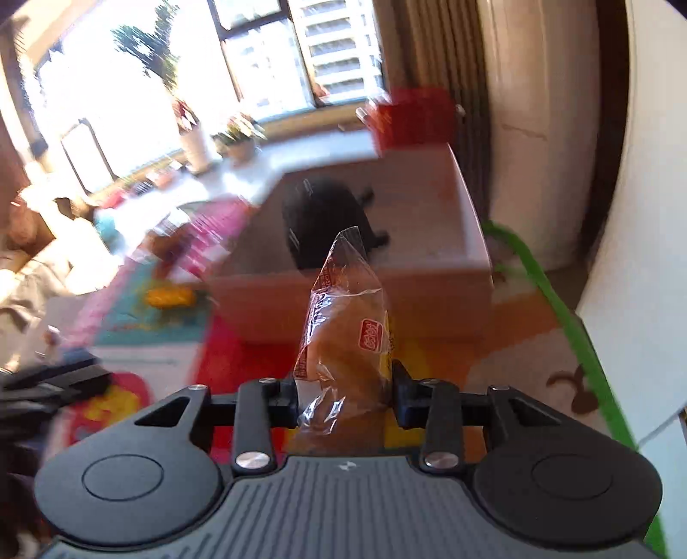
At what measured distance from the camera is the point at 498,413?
0.071 metres

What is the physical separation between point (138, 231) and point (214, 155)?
99.7 centimetres

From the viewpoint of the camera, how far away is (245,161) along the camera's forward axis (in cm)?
236.9

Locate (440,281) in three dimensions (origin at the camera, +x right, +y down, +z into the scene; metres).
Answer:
(0.053, -0.005, 0.183)

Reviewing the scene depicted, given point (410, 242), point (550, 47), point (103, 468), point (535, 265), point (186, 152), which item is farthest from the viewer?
point (186, 152)

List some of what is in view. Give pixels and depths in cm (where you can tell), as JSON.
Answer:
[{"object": "wrapped bread packet", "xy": [343, 335], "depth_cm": 10.6}, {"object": "box", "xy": [472, 241]}]

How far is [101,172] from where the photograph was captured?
2.791m

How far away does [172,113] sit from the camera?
6.937ft

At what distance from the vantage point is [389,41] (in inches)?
30.52

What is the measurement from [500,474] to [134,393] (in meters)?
0.310

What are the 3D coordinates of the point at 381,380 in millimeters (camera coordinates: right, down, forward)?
(10, 30, 103)

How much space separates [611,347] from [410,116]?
2.624 ft

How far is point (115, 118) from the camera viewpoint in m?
2.352

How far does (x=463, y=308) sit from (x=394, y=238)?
149mm

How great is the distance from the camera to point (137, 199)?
2.515m

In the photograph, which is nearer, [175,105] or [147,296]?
[147,296]

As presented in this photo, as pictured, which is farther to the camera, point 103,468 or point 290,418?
point 290,418

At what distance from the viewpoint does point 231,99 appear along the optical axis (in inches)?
95.63
